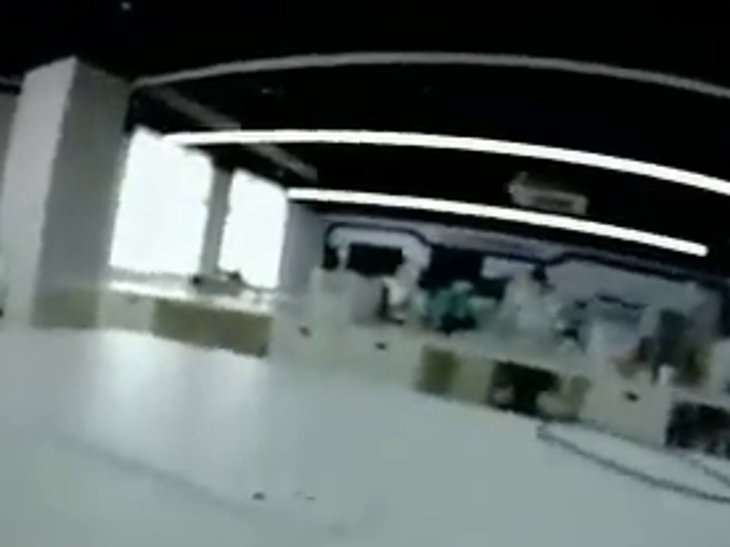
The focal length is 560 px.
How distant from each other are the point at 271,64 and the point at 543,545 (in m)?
3.918

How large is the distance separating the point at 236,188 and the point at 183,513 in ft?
14.884

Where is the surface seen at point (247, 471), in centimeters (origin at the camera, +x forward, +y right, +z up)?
(40.3, -8.9, -15.2)

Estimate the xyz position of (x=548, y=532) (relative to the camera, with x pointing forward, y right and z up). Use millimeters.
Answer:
(373, 145, -188)

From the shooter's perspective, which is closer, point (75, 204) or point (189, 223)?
point (75, 204)

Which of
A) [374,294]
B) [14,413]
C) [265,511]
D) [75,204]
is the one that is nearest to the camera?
[265,511]

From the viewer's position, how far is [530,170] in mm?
4550

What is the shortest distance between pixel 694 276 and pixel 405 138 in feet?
8.733

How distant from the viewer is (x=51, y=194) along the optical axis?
11.200 feet

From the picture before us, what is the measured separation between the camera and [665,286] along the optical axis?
4.149 metres

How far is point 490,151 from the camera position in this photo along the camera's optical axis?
445.0 centimetres

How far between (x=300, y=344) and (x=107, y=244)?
2121 mm

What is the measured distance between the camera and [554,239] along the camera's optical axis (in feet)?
14.473

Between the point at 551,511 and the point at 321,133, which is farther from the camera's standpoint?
the point at 321,133

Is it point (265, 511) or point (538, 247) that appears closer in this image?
point (265, 511)

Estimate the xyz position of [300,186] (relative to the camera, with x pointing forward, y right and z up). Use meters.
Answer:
(4.655, -0.530, 0.740)

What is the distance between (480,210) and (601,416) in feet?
8.067

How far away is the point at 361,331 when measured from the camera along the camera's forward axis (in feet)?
8.772

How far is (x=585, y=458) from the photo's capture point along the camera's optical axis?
0.629 meters

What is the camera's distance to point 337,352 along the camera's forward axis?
2671 millimetres

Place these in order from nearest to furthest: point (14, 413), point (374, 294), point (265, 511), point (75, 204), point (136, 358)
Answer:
point (265, 511) < point (14, 413) < point (136, 358) < point (374, 294) < point (75, 204)

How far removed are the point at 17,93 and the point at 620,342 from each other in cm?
458.1

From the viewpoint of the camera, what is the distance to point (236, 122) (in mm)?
4756
